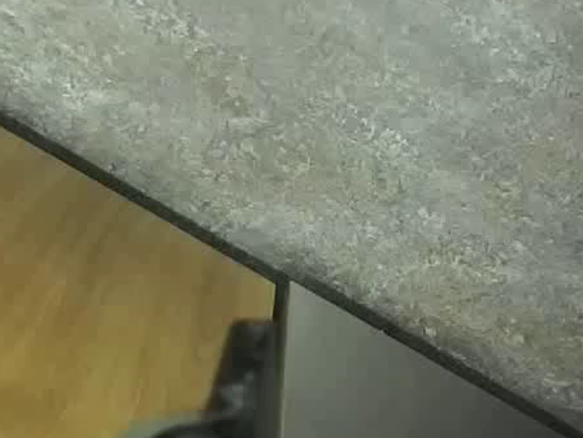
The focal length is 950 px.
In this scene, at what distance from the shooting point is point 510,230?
1.284 m

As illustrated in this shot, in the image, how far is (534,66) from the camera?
122.1 centimetres

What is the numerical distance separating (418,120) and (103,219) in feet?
1.416

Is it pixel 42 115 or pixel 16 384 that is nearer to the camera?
pixel 16 384

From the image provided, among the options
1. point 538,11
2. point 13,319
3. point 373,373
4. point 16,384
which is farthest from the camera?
point 538,11

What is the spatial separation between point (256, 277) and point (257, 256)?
12.1 cm

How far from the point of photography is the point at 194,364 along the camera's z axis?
0.898 metres

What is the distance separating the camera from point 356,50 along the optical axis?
48.12 inches

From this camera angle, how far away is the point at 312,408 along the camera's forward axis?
0.910 m

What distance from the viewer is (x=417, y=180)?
1.266 m

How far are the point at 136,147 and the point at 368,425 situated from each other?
0.524 metres

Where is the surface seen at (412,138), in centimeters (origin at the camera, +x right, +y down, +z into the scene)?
(16.0, -10.6, 125.1)

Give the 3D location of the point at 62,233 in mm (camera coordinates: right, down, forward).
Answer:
(-234, 15, 992)

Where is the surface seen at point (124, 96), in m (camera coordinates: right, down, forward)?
(-0.216, -0.158, 1.250)

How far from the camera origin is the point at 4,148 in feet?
3.607

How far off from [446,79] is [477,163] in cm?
11.9

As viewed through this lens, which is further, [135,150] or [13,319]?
[135,150]

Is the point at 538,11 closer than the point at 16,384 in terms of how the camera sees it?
No

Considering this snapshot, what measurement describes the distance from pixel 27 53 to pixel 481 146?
598 mm

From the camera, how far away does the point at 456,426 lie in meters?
1.068

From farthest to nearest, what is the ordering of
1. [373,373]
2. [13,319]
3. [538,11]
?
[538,11] → [373,373] → [13,319]

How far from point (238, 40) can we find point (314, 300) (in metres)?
0.346

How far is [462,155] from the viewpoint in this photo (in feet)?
4.120
